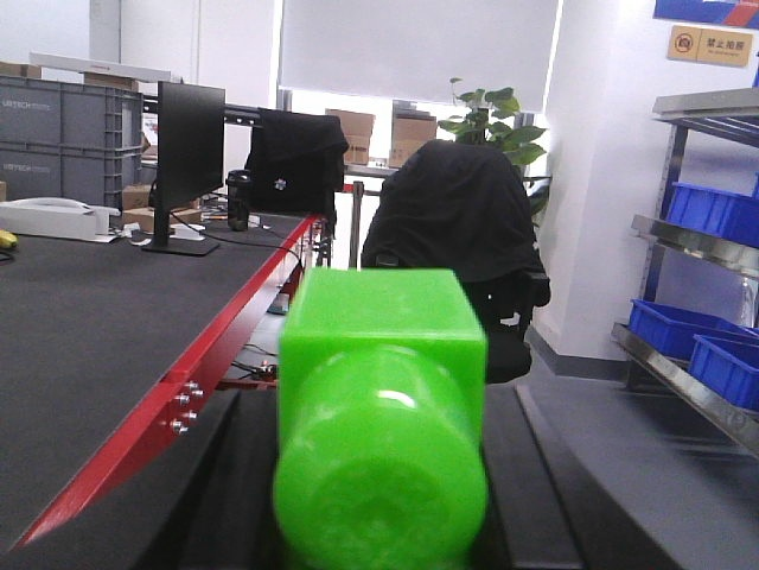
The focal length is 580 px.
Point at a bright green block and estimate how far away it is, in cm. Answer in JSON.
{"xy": [381, 487], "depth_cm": 7.6}
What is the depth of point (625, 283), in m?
3.602
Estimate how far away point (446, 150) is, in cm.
225.8
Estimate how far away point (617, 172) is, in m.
3.505
